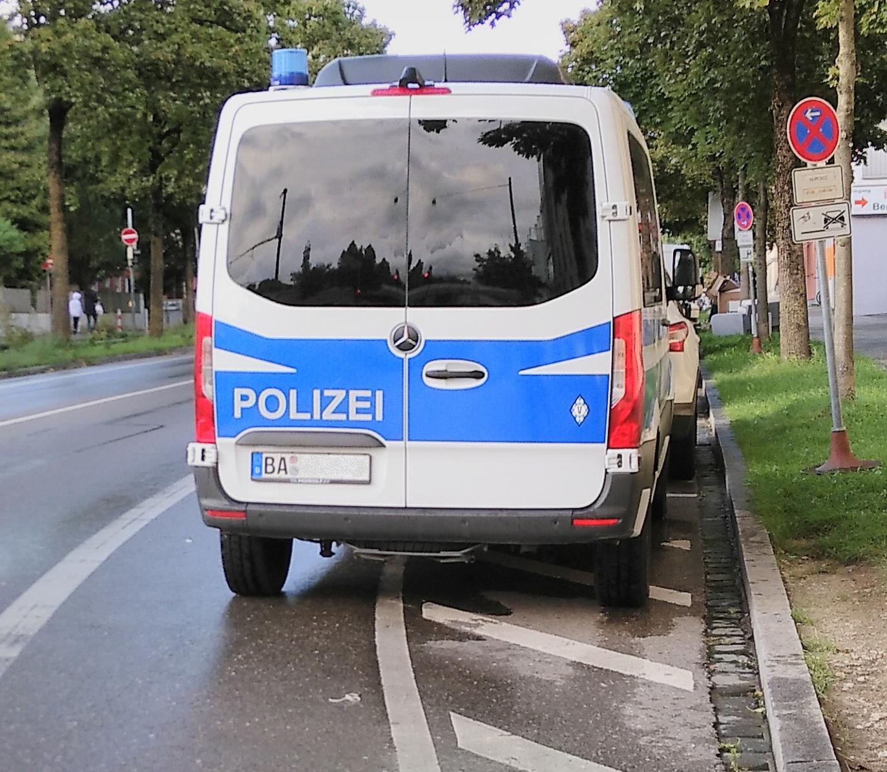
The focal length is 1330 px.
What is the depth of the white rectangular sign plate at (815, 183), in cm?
967.2
